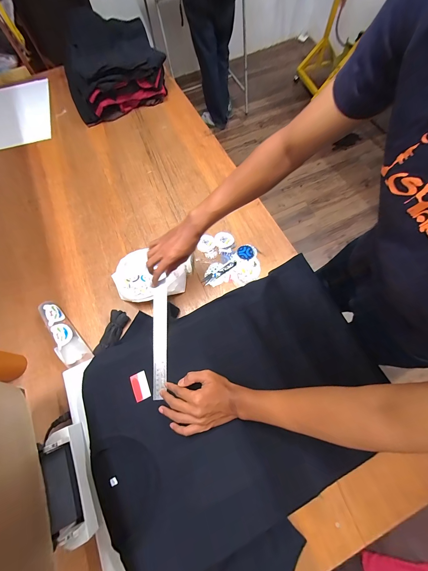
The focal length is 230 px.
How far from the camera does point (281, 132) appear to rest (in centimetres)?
40.7

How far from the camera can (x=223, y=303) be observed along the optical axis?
0.552 m

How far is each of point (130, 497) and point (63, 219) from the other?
2.595ft

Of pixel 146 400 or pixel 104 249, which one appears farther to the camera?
pixel 104 249

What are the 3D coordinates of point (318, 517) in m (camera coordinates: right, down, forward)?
(0.222, 0.493, 0.496)

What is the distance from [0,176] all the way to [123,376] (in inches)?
35.74

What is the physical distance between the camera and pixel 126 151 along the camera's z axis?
90.1cm

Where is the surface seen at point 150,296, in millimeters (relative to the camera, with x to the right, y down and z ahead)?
(-173, 30, 635)

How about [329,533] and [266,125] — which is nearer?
[329,533]

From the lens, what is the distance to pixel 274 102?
2233 millimetres

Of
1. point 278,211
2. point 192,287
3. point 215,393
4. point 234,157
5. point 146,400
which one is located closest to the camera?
point 215,393

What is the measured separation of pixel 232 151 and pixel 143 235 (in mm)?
1596

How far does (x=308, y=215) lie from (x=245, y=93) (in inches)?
56.27

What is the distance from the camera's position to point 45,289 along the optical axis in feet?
2.269

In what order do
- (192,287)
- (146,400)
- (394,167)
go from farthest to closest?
(192,287) > (146,400) > (394,167)

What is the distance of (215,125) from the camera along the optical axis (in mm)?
2059

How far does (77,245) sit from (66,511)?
658mm

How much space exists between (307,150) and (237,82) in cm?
237.3

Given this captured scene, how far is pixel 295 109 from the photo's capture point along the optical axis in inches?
86.65

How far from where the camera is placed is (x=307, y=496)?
418mm

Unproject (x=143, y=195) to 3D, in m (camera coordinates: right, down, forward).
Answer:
(-0.245, -0.315, 0.813)

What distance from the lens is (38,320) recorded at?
665 millimetres

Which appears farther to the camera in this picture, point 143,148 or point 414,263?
point 143,148
